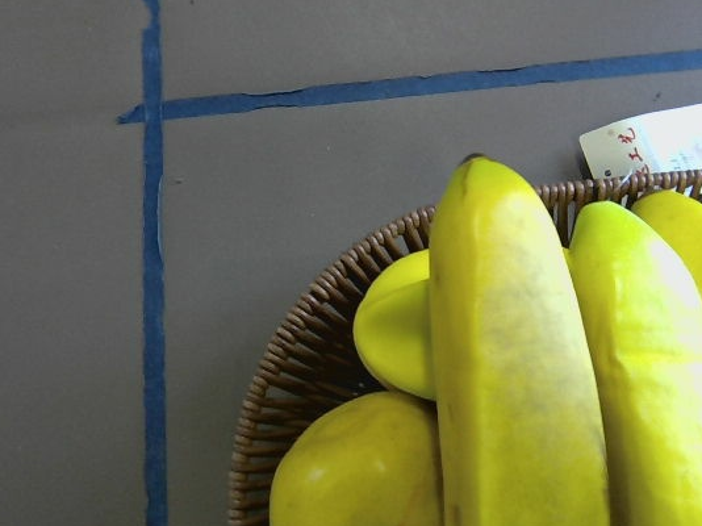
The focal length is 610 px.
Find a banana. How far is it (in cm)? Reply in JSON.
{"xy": [525, 504], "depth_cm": 12.9}
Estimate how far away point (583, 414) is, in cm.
13.3
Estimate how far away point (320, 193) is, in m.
0.289
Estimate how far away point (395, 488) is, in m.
0.184
